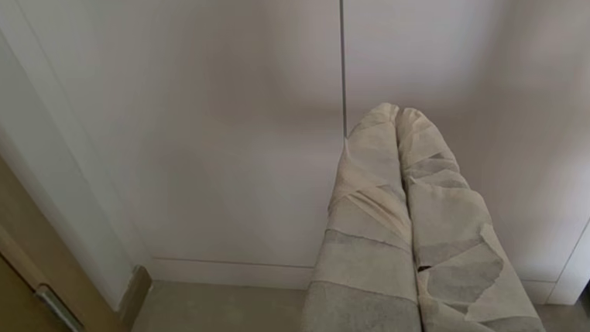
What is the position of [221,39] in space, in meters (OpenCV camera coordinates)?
(-0.102, -0.176, 0.720)

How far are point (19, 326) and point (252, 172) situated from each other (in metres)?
0.41

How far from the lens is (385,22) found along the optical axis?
66.6cm

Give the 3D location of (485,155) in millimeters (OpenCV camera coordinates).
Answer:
(310, -19, 816)

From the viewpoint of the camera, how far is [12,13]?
72.1 cm

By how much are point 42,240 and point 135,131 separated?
0.700 feet

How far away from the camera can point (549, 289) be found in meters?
1.08

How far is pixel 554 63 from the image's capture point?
67.3 centimetres

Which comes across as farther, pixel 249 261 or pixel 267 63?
pixel 249 261

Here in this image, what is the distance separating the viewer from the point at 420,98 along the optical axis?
0.74 meters

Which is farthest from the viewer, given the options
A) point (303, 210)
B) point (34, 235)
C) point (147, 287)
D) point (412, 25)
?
point (147, 287)

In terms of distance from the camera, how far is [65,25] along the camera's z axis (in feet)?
2.39

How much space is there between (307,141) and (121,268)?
52.5cm

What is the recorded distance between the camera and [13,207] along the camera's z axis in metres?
0.76

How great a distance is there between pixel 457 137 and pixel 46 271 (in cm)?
66.9

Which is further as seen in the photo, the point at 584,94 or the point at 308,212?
the point at 308,212

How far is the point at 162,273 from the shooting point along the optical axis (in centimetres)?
120.5

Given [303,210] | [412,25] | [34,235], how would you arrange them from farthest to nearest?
[303,210], [34,235], [412,25]

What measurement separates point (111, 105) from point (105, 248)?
1.124 feet

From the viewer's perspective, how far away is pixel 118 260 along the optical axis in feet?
3.62

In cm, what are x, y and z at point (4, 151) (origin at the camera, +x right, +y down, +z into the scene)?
(-39.7, -2.2, 74.8)

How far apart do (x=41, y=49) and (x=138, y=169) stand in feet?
0.85
